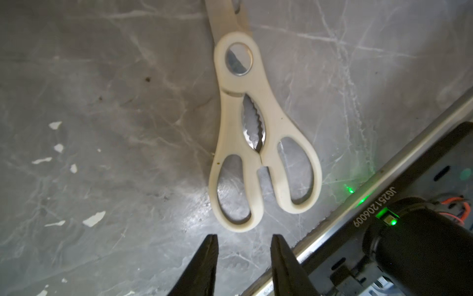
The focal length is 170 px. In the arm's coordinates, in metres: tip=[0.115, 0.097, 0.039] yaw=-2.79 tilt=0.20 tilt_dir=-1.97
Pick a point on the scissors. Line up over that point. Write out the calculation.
Scissors: pixel (242, 78)
Going straight down, the gripper lands at: (234, 203)
Gap right in the picture ≈ 0.004 m
Gap up in the picture ≈ 0.085 m
Picture right, in the arm's axes = (cos(yaw), sin(yaw)) = (cos(-2.79), sin(-2.79)) = (-0.939, -0.344)
Picture up, in the arm's axes = (-sin(yaw), cos(yaw)) = (0.344, -0.939)
Move = gap right · picture right + gap up · picture up = 0.004 · (-0.939, -0.344) + 0.085 · (0.344, -0.939) = (0.025, -0.081) m
Target = tip + move = (0.115, 0.097) + (0.025, -0.081) = (0.140, 0.016) m
Distance to move = √(0.025² + (-0.081)²) = 0.085 m
Lined up before the move (within 0.02 m)? 0.085 ≥ 0.02, so no
